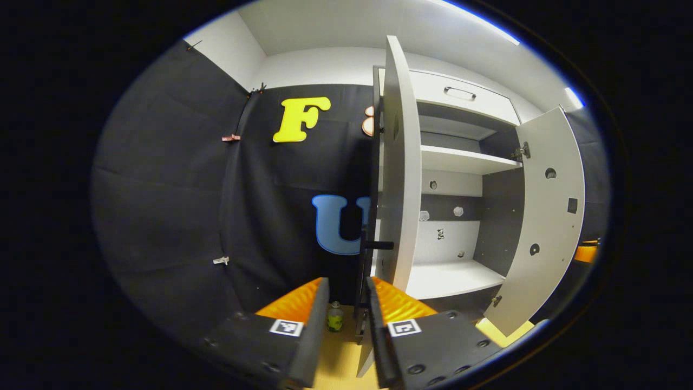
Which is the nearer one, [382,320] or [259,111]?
[382,320]

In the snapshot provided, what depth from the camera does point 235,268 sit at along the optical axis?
75.0 centimetres

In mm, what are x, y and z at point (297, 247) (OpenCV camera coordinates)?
(-232, 277, 789)

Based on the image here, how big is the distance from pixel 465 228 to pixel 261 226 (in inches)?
38.11

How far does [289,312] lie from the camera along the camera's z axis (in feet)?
0.238

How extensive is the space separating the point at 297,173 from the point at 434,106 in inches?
25.66

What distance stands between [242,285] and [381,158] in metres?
1.026

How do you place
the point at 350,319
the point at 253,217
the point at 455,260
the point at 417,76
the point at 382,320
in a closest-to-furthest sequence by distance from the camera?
the point at 382,320 → the point at 417,76 → the point at 350,319 → the point at 455,260 → the point at 253,217

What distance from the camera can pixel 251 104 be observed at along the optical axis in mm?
798

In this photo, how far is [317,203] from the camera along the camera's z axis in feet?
2.579

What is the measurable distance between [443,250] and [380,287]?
69.7 centimetres

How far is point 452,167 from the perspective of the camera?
1.816 feet

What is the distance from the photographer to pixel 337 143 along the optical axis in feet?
2.588

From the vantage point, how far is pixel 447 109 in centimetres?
39.0

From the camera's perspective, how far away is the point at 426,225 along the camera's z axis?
0.660 metres

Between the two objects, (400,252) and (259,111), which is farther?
(259,111)

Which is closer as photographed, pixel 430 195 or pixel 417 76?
pixel 417 76

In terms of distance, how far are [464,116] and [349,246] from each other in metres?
0.761

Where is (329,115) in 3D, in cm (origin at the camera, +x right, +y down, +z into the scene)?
(-7.9, -47.9, 79.9)

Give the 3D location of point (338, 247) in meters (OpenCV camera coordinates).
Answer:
(-0.033, 0.263, 0.780)

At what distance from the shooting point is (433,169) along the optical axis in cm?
64.8

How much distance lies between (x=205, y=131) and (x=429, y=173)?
103.6cm

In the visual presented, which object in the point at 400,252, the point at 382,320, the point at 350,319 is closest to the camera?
the point at 382,320
